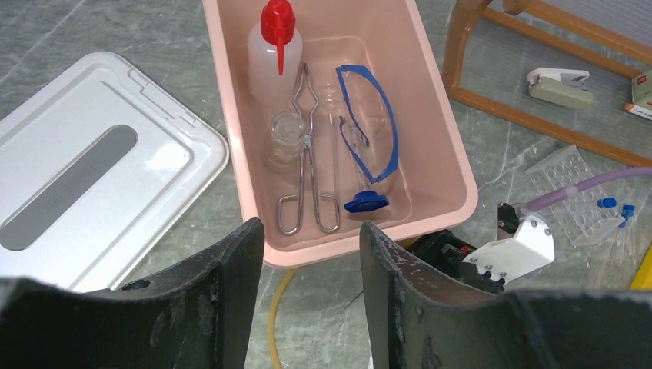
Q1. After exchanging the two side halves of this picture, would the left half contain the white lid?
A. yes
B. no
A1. B

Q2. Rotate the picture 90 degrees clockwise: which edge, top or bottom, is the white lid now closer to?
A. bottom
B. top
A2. B

